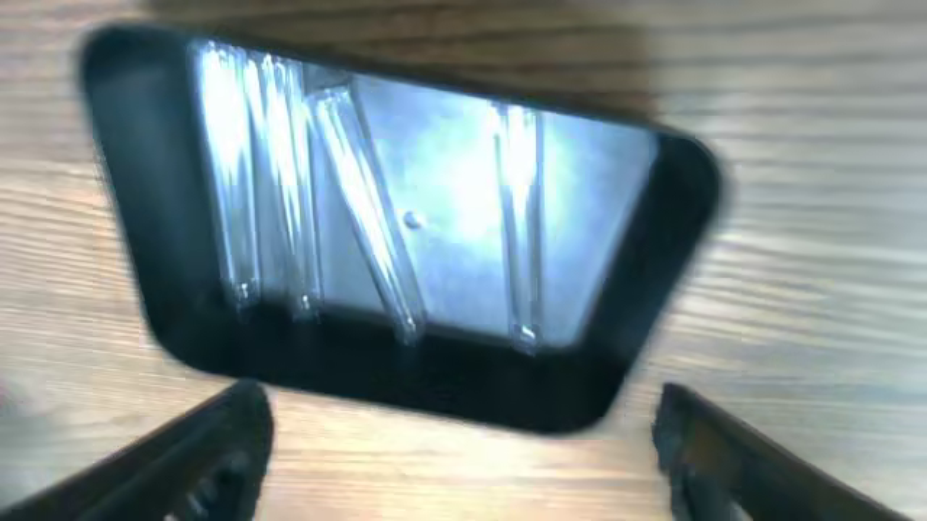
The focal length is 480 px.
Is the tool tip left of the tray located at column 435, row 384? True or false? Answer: False
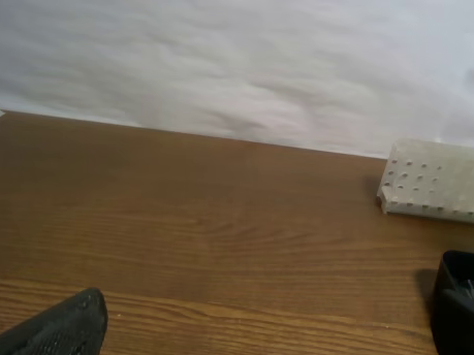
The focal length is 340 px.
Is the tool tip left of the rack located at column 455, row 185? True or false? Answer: True
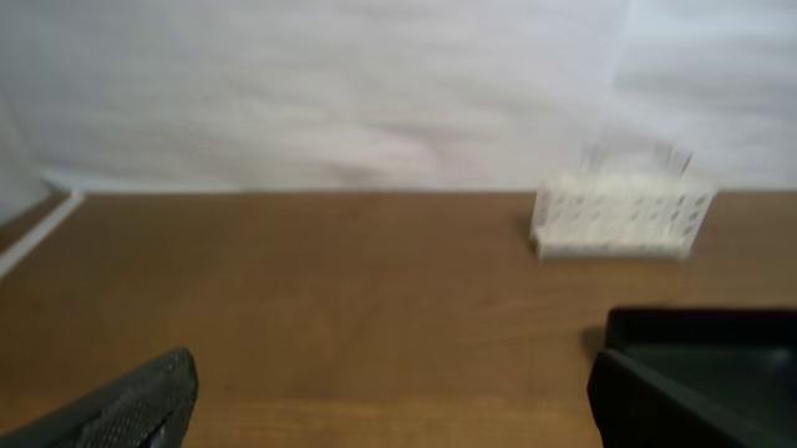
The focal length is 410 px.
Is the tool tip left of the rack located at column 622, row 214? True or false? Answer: True
